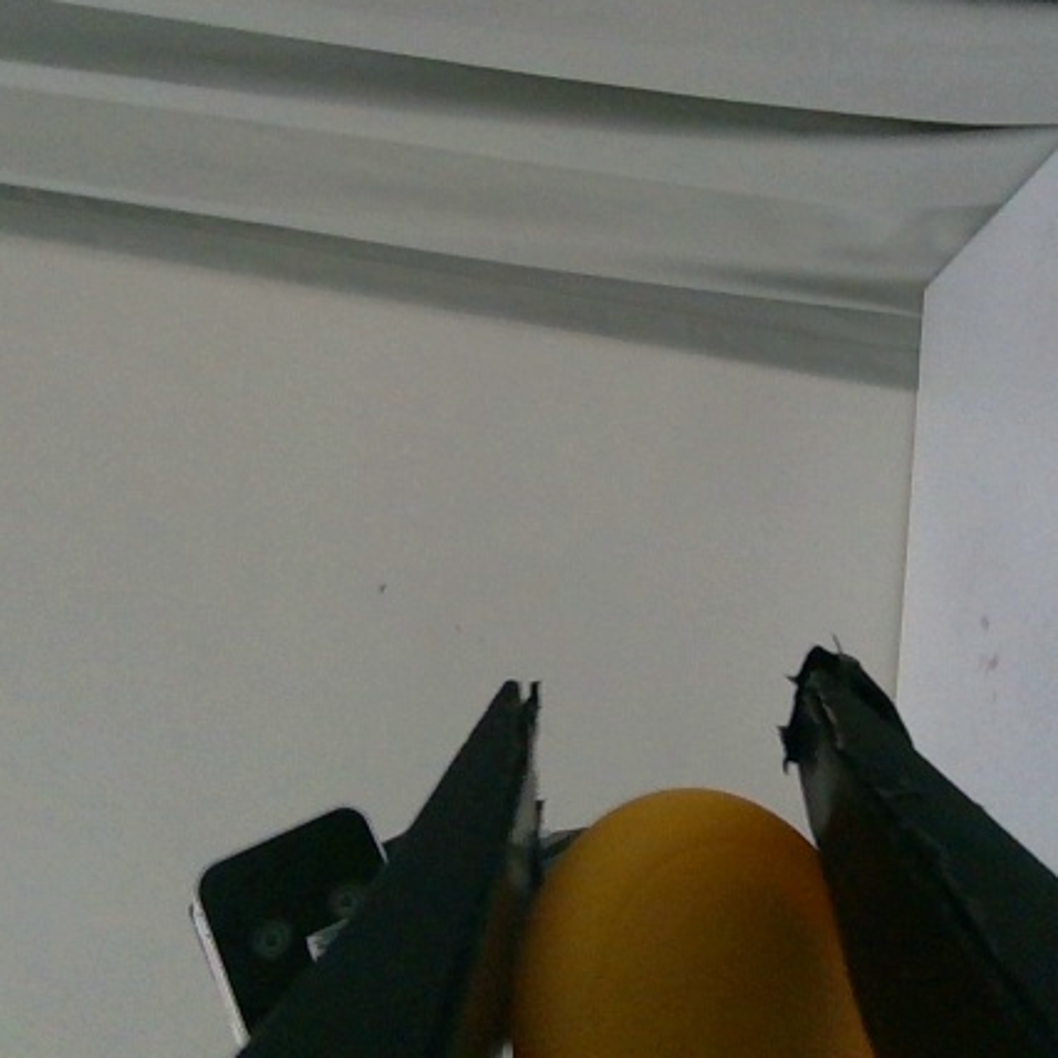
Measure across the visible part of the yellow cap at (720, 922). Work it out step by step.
Physical size ≈ 2.7 cm
Edge pixels: (531, 922), (836, 922)
Size in the image = 836 − 531 = 305 px
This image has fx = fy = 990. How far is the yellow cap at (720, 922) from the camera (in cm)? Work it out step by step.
Depth = focal length × physical size / size in the image = 990 × 2.7 / 305 = 8.8 cm
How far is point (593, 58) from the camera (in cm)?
55.9
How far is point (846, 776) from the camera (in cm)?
8.6
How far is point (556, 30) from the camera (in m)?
0.540
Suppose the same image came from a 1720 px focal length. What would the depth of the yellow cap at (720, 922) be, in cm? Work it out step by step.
Depth = focal length × physical size / size in the image = 1720 × 2.7 / 305 = 15.2 cm
